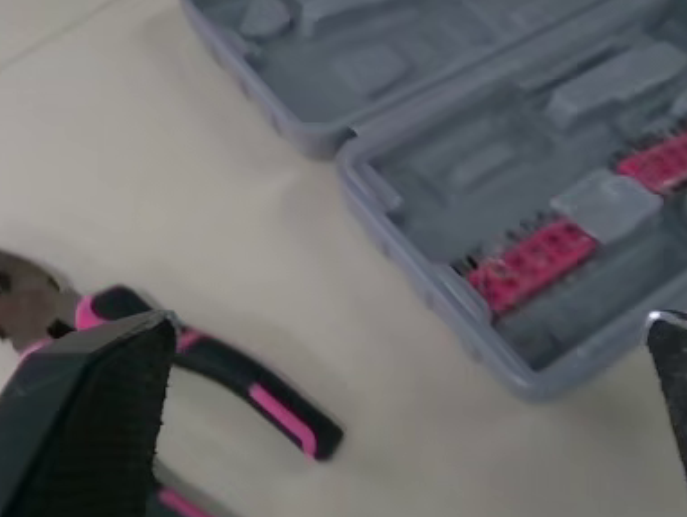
Tell me the distance between the camera and the spot at (202, 462). Report lengths in centimetres. Roughly is fine. 22 centimeters
the depth at the spot at (455, 202), in centimetres? Roughly is fine. 26 centimeters
What's the range from the camera to the spot at (554, 42), in centimetres? Roughly is fine. 30 centimeters
I want to know how far the spot at (18, 81) is from the camera. Report lengths in centimetres. Roughly is fine. 32 centimeters
Which sits further from the lens, the spot at (398, 74) or the spot at (220, 247)? the spot at (398, 74)
Length of the straight line joining the spot at (202, 462) and the spot at (660, 155), in centimetres? Roughly is fine. 20 centimeters
Estimate how far from the lens the spot at (660, 155) is. Report lengths in centimetres. Roughly is fine. 27 centimeters
How much is the distance from the spot at (455, 202) to the spot at (18, 81), in centimetres? Roughly is fine. 21 centimeters
